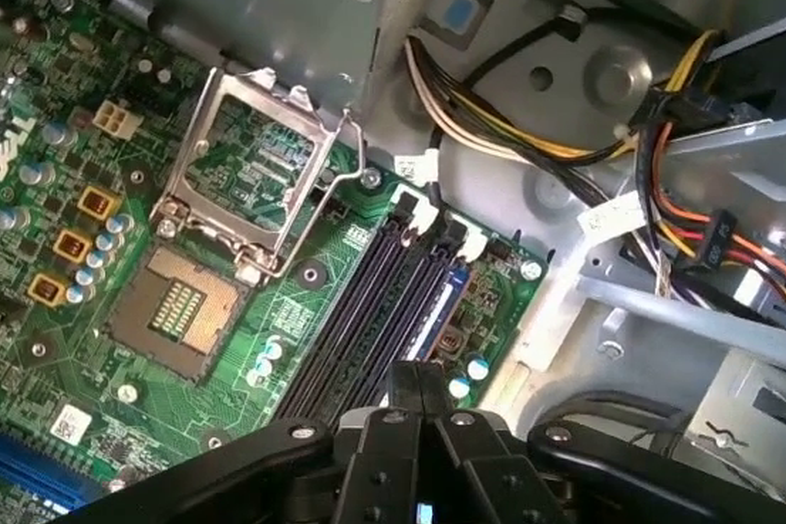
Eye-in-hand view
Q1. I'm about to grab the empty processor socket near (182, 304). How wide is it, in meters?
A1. 0.041 m.

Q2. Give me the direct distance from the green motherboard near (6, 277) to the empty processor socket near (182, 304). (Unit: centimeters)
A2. 6.7 cm.

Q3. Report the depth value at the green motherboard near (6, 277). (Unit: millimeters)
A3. 209 mm.

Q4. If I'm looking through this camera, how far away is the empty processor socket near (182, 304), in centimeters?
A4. 21.3 cm.

